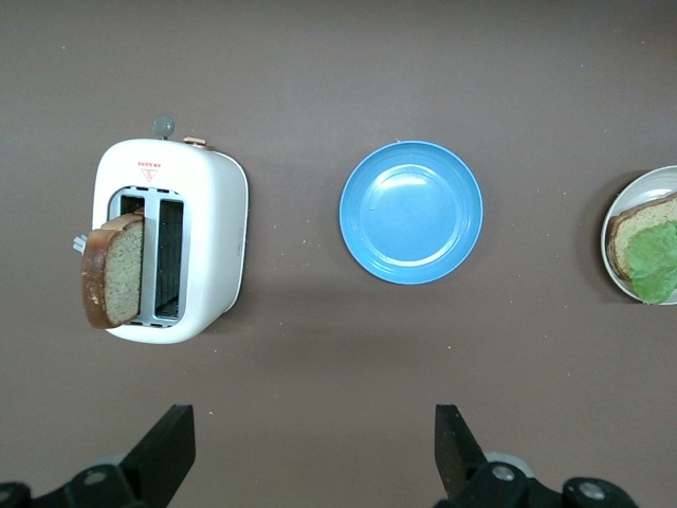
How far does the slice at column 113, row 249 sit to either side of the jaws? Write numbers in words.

Two hundred two millimetres to the left.

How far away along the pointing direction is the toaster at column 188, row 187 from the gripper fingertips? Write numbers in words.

Two hundred seventy-two millimetres.

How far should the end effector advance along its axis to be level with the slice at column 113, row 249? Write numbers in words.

Two hundred eighteen millimetres.

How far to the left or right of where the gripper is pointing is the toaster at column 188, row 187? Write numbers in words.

One hundred fifty millimetres to the left.

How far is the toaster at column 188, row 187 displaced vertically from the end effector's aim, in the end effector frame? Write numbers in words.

One hundred thirteen millimetres up.

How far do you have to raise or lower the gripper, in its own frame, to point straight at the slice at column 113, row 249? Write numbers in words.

Fifty-two millimetres up.

